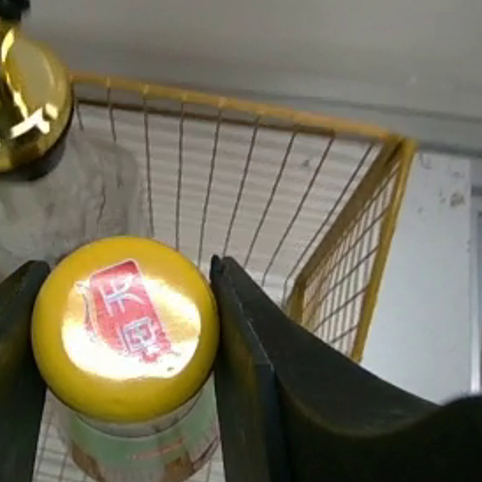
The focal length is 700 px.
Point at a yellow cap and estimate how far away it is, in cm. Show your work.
Pixel: (124, 317)
Edge pixels: (32, 329), (217, 329)
Apparent size = 217 − 32 = 185 px
Physical size ≈ 3.1 cm
Depth = focal length × physical size ÷ apparent size = 700 × 3.1 ÷ 185 = 11.7 cm
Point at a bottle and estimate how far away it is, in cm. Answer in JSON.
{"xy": [57, 189], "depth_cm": 19.4}
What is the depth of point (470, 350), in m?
0.444
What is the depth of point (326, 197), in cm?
46.6
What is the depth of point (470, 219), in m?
0.486
